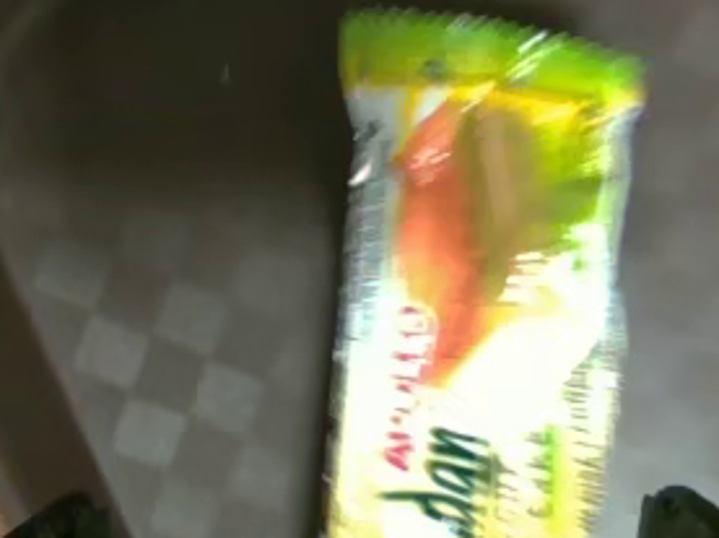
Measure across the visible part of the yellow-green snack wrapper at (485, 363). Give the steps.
Real span ~ 5.1 cm
Edge pixels: (338, 354), (615, 372)
Apparent span = sqrt((615 - 338)**2 + (372 - 354)**2) = 278 px
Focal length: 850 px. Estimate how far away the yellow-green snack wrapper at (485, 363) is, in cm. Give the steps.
Distance = focal length * real span / apparent span = 850 * 5.1 / 278 = 15.6 cm
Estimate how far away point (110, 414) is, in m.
0.168
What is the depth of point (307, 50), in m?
0.162
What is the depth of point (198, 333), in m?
0.167
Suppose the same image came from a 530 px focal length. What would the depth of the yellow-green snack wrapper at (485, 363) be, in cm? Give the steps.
Distance = focal length * real span / apparent span = 530 * 5.1 / 278 = 9.7 cm
